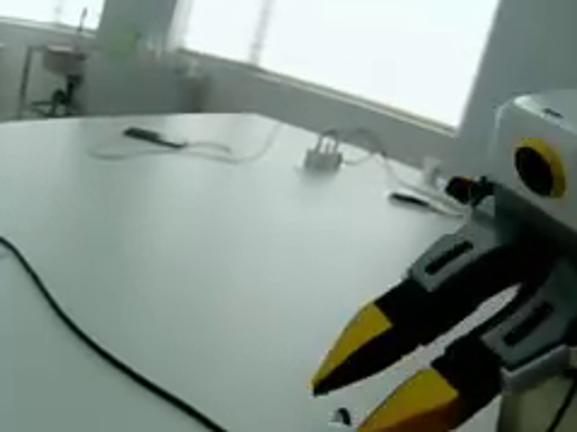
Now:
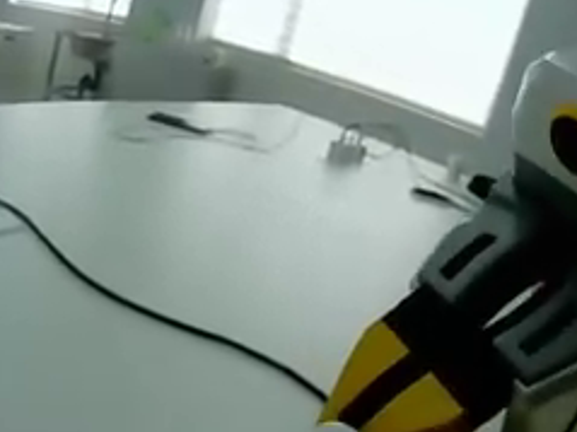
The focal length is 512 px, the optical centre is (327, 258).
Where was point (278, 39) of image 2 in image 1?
[249, 47]
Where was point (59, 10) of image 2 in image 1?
[29, 25]
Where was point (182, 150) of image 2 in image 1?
[158, 166]
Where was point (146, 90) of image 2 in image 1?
[119, 104]
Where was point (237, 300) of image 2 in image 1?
[226, 321]
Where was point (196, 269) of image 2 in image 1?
[182, 290]
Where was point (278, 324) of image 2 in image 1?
[268, 343]
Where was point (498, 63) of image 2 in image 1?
[470, 64]
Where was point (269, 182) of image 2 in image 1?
[248, 195]
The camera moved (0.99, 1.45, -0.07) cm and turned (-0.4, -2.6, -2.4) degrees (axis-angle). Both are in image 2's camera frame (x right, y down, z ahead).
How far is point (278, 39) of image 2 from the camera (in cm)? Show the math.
In image 1: (249, 47)
Lens distortion: too large to triangulate
Estimated depth ≈ 272.9 cm
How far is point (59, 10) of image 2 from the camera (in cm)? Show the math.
In image 1: (29, 25)
Lens distortion: too large to triangulate
Estimated depth ≈ 339.5 cm
